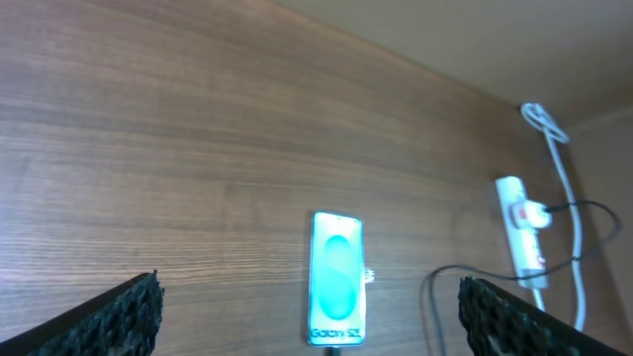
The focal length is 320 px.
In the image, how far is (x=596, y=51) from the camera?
61.2cm

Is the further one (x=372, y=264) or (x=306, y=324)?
(x=372, y=264)

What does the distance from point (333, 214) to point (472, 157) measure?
35.3 cm

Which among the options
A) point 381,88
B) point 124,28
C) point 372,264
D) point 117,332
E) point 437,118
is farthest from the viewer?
point 437,118

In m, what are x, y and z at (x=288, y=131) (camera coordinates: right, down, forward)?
(-0.036, -0.060, 0.403)

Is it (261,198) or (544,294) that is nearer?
(261,198)

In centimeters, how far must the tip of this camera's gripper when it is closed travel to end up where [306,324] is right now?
27.0

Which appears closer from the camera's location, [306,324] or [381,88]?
[306,324]

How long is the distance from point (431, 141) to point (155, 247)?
0.453m

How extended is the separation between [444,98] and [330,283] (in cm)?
44.2

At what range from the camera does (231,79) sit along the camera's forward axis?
1.258 ft

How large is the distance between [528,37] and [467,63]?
105mm

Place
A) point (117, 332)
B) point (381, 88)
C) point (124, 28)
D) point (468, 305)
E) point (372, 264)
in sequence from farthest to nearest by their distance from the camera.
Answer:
point (381, 88), point (372, 264), point (124, 28), point (468, 305), point (117, 332)

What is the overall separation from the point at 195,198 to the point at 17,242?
0.135m

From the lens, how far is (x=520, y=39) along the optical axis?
1.861ft

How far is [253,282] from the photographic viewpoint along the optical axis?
32.3cm

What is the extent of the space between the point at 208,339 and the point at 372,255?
215 millimetres

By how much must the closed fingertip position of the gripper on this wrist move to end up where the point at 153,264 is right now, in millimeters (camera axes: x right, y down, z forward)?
(-143, 42, 187)

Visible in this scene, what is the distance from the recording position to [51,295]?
24.1cm

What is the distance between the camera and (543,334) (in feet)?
0.214

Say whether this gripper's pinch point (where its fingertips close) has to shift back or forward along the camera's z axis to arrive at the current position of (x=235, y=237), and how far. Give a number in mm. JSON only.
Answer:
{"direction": "forward", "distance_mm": 232}

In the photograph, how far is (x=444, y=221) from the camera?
507 mm

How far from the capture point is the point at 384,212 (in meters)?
0.445

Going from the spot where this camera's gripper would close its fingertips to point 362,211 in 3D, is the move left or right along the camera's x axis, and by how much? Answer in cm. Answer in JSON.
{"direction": "right", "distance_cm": 6.1}

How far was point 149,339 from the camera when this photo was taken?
0.295 feet

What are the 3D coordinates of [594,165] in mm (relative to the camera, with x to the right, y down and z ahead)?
(733, -36, 836)

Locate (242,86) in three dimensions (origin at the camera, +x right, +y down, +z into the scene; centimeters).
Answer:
(-9.0, -11.2, 38.9)
